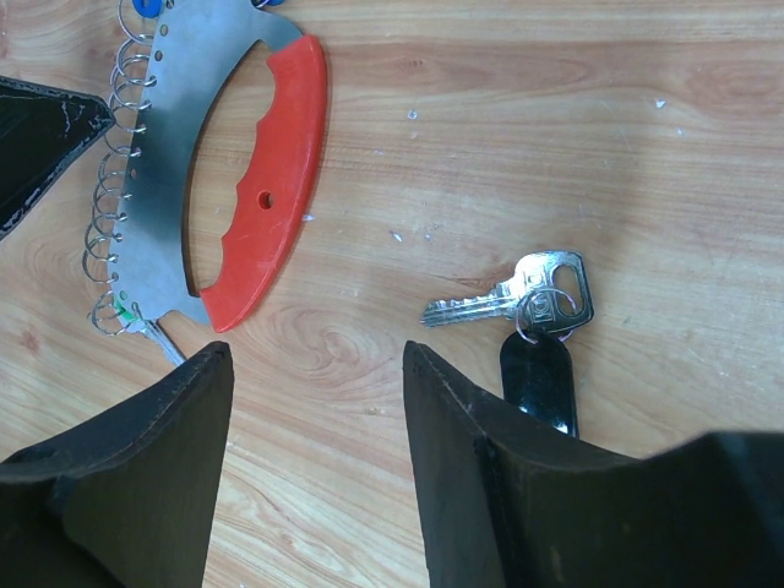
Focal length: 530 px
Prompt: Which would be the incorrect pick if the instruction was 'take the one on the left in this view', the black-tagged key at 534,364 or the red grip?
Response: the black-tagged key

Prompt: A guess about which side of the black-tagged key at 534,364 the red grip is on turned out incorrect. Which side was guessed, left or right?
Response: right

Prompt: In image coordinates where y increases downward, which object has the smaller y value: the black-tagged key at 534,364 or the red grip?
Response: the red grip

